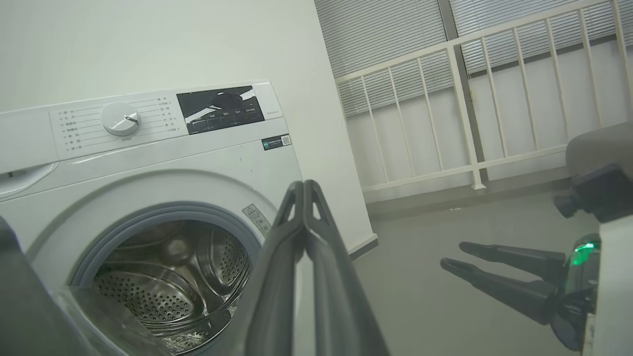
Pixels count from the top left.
In this image, the depth of pixel (137, 203) is roughly 41.7 cm.
In this image, the depth of pixel (76, 209) is roughly 37.3 cm.
In this image, the depth of pixel (229, 69) is roughly 105.2 cm.
